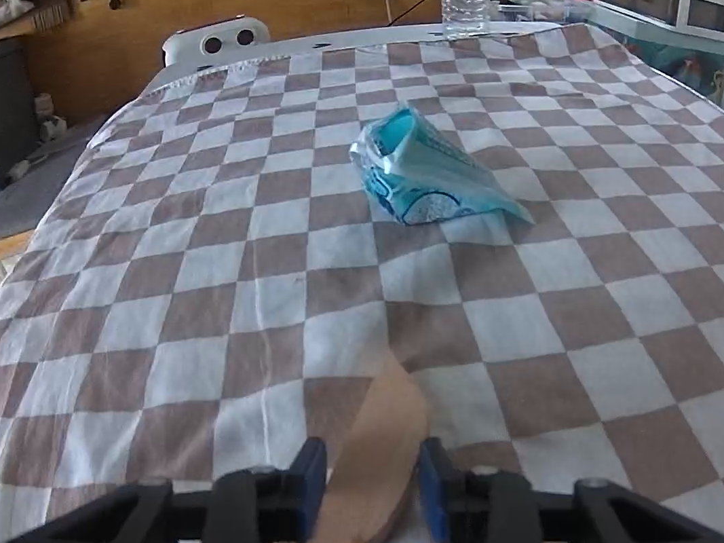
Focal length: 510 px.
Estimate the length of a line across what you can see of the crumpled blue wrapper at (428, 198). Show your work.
Physical size: about 5.1 cm
Endpoints: (407, 225), (466, 153)
Size in pixels = sqrt((466 - 407)^2 + (225 - 153)^2) = 93 px
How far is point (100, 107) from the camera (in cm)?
121.5
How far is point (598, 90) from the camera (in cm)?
45.1
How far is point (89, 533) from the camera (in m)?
0.070
